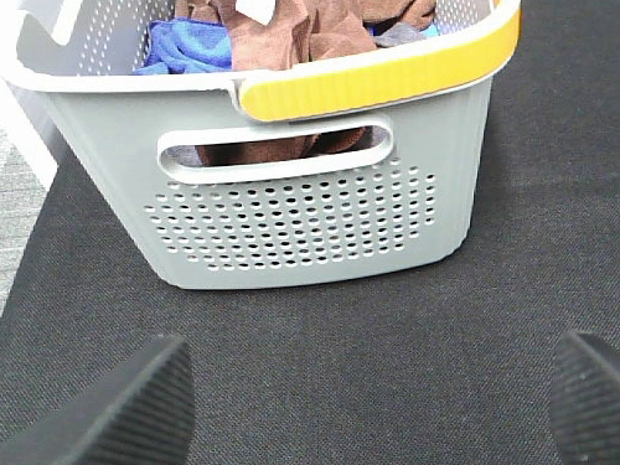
<question>A puck slides from the blue cloth at (181, 45) horizontally toward the left border of the image. Will it go over the image's central vertical line?</question>
<answer>No.</answer>
<question>Seen through the back of a slide of this image, which side holds the blue cloth at (181, 45), right or left?</question>
<answer>Right.</answer>
